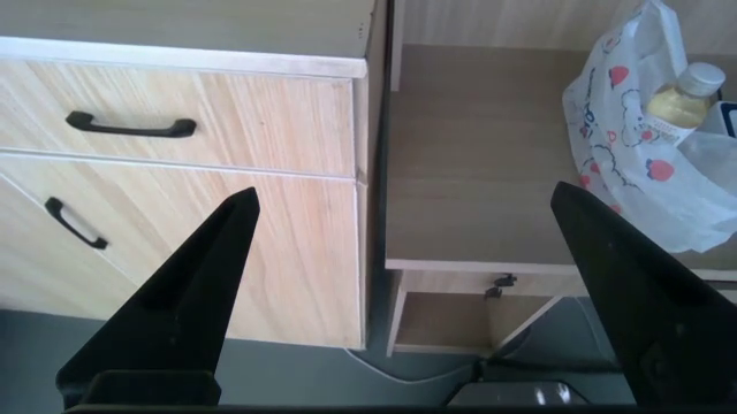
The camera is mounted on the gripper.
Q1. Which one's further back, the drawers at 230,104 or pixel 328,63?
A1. The drawers at 230,104.

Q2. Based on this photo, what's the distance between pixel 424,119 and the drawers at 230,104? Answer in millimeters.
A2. Approx. 365 mm.

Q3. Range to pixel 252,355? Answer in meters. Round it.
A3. Approx. 1.09 m.

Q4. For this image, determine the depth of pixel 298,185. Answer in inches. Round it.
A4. Approx. 17 in.

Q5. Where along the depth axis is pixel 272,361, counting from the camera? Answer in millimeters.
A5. Approx. 1087 mm.

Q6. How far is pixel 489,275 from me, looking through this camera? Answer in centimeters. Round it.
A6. Approx. 53 cm.

